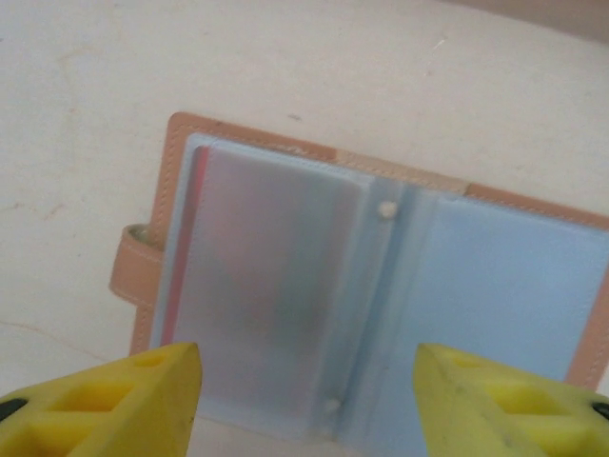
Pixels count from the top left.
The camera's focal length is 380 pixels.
Seen from the wrist camera, if a straight sideways move brings the gripper against the red card at (178, 271), which side of the red card at (178, 271), left or right, stays untouched? left
Facing the same way as the lens, would the open holder at (457, 277) be off to your left or right? right
